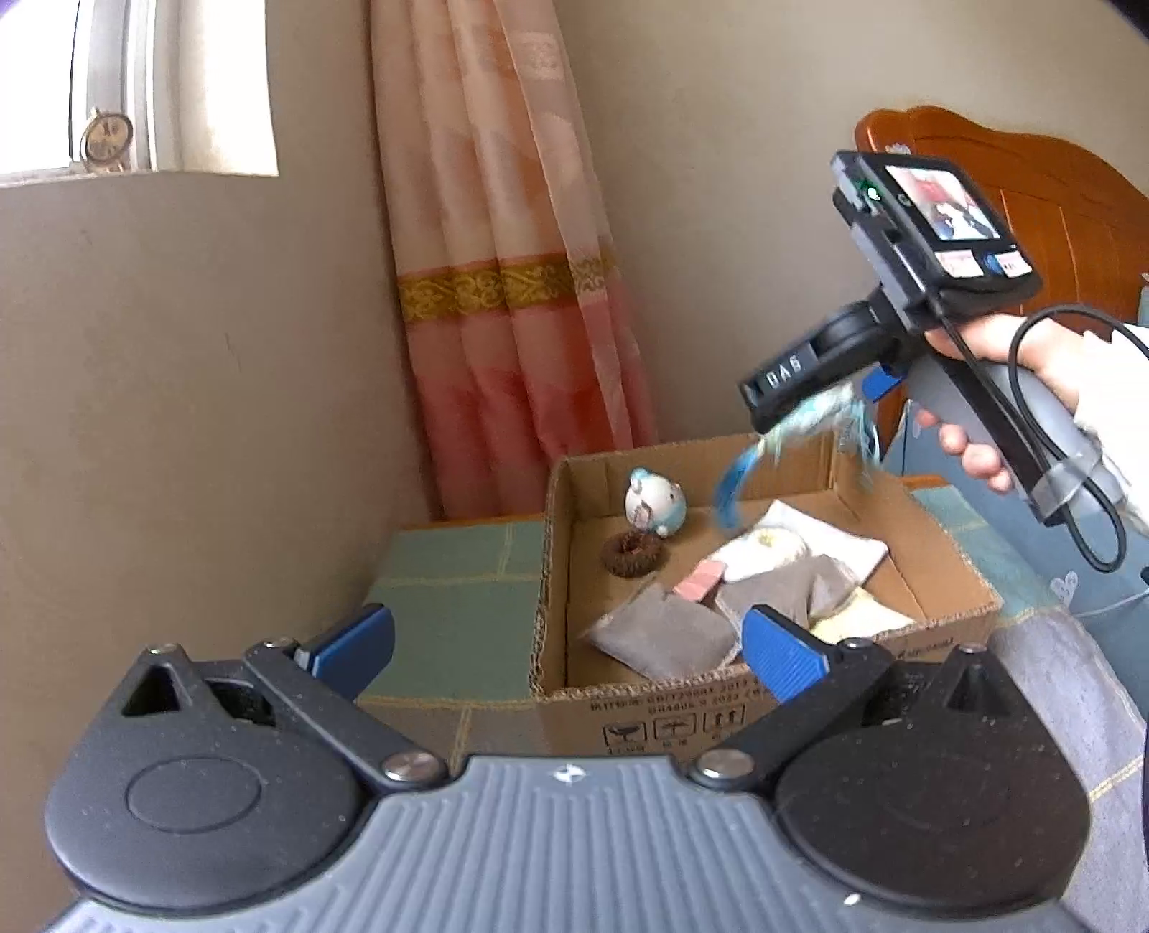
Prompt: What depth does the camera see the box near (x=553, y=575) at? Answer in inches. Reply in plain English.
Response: In this image, the depth of the box near (x=553, y=575) is roughly 13 in.

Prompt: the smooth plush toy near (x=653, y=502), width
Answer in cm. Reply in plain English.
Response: The estimated width of the smooth plush toy near (x=653, y=502) is 5 cm.

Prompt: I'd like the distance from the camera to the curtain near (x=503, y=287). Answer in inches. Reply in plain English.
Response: The distance between the lens and the curtain near (x=503, y=287) is 26 in.

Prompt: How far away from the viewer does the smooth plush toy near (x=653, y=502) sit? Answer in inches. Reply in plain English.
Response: In camera coordinates, the smooth plush toy near (x=653, y=502) has a depth of 16 in.

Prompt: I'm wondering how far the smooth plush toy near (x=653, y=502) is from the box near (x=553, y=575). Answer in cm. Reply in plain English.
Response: The smooth plush toy near (x=653, y=502) lies at a distance from the box near (x=553, y=575) of about 11 cm.

